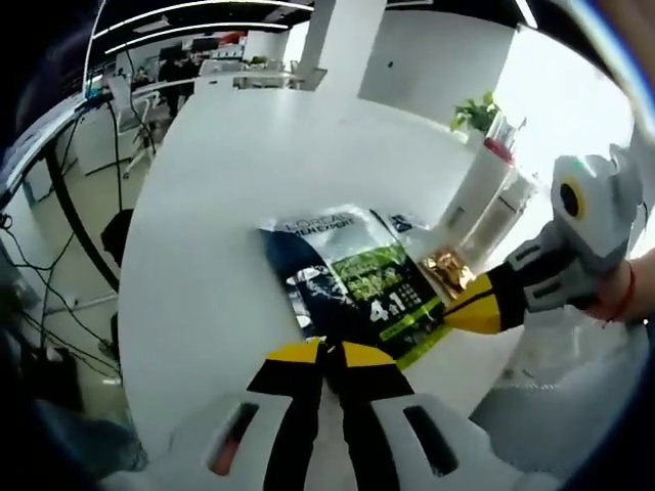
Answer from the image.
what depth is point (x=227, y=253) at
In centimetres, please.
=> I'd estimate 15.8 centimetres.
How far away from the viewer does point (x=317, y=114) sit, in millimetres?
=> Estimated at 531 millimetres.
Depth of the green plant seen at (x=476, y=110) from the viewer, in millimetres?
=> Roughly 817 millimetres from the viewpoint.
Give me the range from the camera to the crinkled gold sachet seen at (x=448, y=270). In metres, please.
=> 0.199 metres or so.
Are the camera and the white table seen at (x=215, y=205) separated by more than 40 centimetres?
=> no
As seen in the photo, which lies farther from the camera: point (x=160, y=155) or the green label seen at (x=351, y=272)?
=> My answer is point (x=160, y=155).
